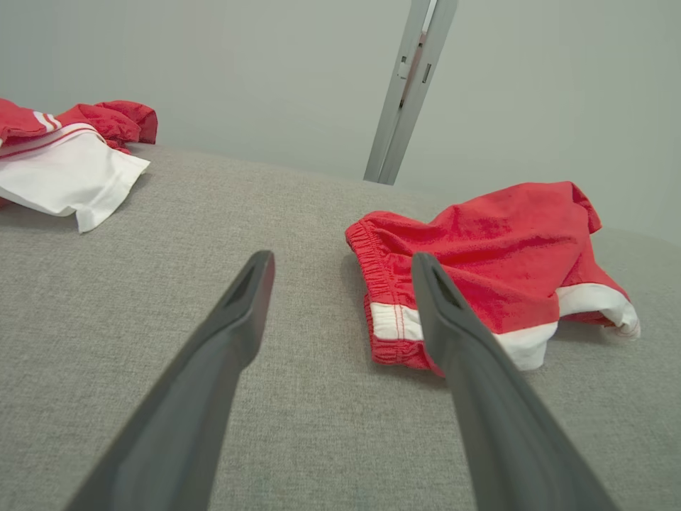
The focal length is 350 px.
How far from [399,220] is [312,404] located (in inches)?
5.55

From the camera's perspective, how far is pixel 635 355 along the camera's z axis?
29.2 cm

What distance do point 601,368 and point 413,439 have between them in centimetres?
17.8

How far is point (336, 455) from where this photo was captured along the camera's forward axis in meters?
0.181

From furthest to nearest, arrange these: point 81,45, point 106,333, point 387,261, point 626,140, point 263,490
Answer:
point 626,140 > point 81,45 > point 387,261 > point 106,333 > point 263,490

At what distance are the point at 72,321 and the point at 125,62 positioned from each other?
625mm

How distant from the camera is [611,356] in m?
0.283

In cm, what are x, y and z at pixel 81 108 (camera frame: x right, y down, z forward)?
(-26.8, -15.2, 34.0)

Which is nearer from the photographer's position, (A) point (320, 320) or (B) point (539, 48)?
(A) point (320, 320)

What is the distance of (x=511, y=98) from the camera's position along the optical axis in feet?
2.318

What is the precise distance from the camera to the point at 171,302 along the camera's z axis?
0.226 meters

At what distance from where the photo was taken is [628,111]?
73.7 centimetres

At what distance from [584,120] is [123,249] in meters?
0.897

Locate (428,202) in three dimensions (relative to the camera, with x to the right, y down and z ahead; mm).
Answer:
(113, -68, 446)

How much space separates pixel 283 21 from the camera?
598 mm

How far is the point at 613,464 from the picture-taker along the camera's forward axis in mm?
212

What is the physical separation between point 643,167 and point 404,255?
915 mm

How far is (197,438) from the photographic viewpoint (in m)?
0.061

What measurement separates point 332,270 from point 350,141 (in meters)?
0.521

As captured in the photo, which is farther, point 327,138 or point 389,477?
point 327,138

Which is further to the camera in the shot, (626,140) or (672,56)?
(626,140)

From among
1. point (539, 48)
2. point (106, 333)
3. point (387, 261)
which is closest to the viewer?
point (106, 333)

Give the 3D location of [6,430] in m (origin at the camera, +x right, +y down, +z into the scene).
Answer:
(-0.156, 0.082, 0.153)
